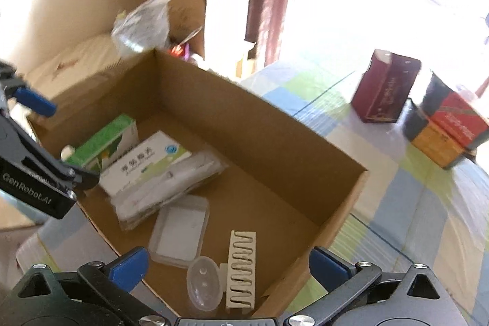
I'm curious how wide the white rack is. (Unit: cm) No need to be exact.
3 cm
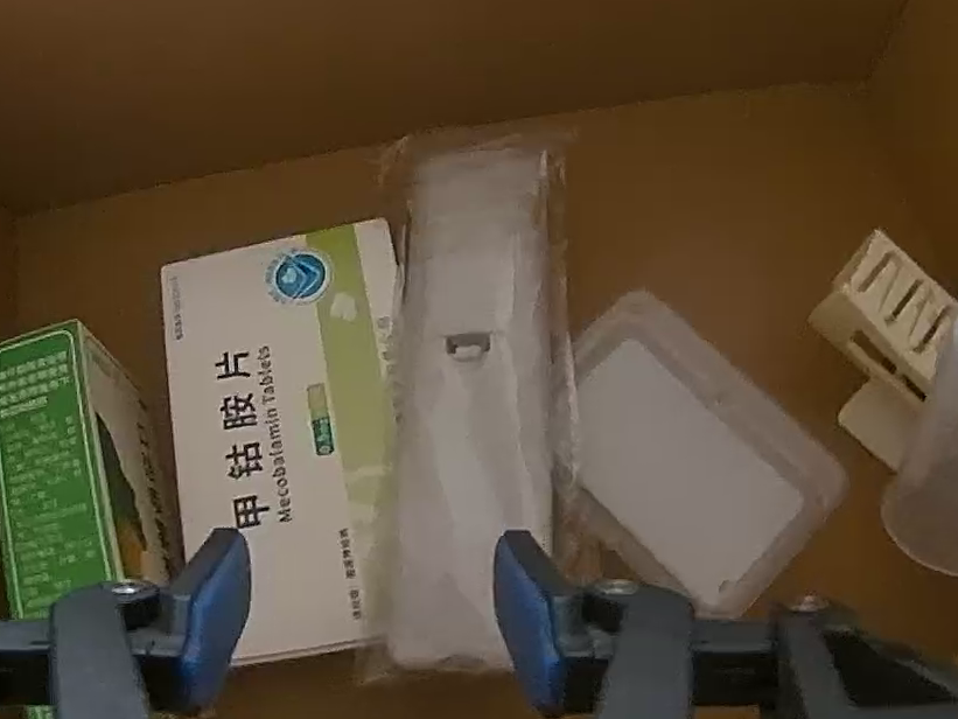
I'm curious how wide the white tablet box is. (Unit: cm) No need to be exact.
6 cm
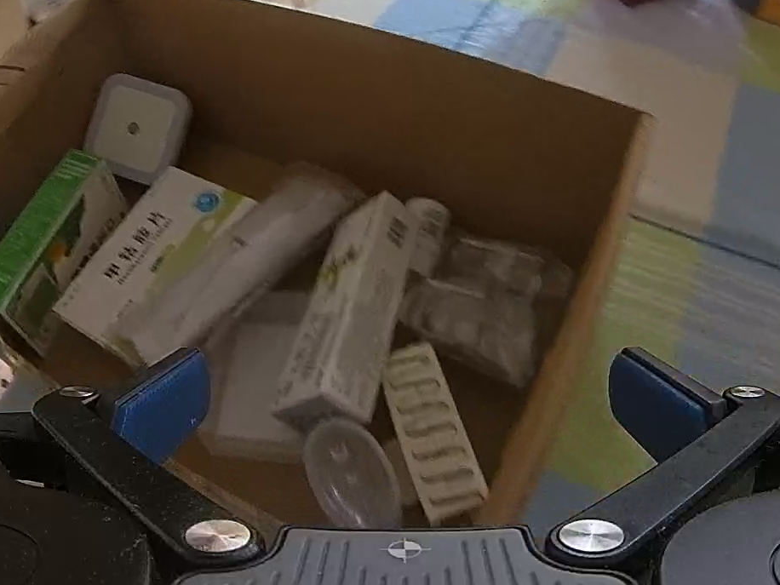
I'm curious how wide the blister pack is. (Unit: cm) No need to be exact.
3 cm
